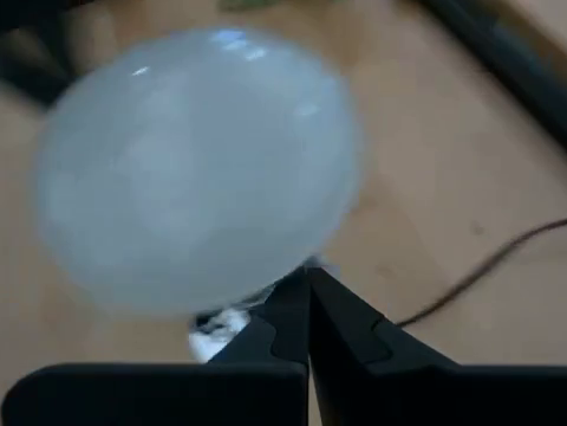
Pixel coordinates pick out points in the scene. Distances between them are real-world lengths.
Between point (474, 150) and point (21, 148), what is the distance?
406mm

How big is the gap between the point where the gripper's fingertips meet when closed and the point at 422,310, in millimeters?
171

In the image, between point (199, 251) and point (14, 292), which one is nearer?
point (199, 251)

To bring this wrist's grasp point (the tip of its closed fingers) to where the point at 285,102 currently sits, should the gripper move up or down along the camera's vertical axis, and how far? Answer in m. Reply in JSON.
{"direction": "up", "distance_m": 0.050}

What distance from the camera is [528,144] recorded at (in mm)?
306

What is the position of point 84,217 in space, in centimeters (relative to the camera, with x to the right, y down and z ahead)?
(-5.6, 0.1, 10.6)

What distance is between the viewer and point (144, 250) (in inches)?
4.08

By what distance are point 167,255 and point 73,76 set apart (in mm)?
85

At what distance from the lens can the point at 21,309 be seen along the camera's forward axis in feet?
0.91

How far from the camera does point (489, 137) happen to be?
312mm

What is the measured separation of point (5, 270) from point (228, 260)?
0.938ft

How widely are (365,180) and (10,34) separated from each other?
23.9 centimetres

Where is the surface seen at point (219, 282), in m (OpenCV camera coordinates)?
(-0.017, 0.018, 0.102)

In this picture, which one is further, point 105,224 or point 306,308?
point 105,224

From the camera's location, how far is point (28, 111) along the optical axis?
385 millimetres

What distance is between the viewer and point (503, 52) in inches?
13.23

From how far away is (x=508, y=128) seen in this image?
0.32 m

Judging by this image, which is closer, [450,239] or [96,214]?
[96,214]

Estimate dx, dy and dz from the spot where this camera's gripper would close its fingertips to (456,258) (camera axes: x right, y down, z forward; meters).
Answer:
(0.112, 0.012, 0.158)

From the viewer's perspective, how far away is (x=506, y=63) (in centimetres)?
33.0

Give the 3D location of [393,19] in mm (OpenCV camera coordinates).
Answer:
(112, -196, 395)

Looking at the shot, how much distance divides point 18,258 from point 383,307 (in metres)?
0.28

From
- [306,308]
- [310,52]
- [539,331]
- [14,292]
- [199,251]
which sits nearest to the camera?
[306,308]

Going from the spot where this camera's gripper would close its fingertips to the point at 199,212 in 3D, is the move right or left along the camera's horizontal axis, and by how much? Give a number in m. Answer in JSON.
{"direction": "left", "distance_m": 0.029}

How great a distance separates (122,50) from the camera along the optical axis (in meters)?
0.42

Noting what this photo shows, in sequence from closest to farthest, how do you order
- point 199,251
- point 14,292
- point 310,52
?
point 199,251 < point 14,292 < point 310,52

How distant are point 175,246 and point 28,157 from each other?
33.3cm
